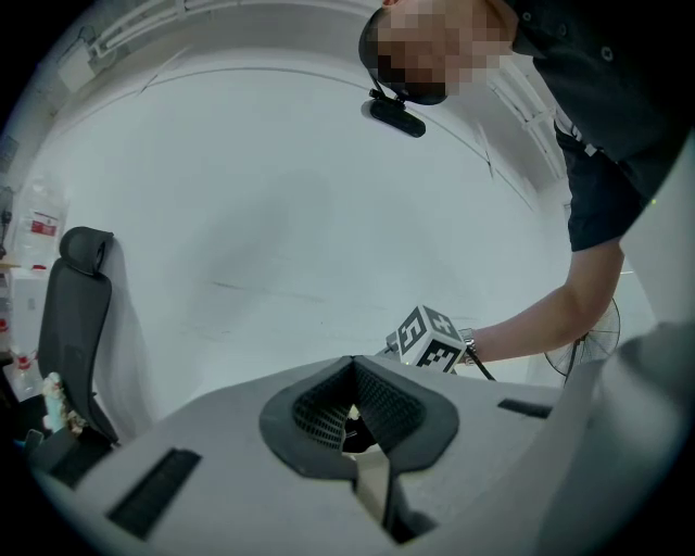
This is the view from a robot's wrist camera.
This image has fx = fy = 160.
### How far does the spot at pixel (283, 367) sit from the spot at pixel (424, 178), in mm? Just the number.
885

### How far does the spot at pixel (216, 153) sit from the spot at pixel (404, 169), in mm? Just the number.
722

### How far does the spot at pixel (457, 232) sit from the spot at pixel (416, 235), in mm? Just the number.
245

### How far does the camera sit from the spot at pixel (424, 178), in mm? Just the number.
610

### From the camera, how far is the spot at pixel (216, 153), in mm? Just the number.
401

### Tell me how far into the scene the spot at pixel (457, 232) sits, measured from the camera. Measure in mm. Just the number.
636

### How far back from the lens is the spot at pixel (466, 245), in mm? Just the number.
647

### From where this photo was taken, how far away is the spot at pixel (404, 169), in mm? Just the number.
586

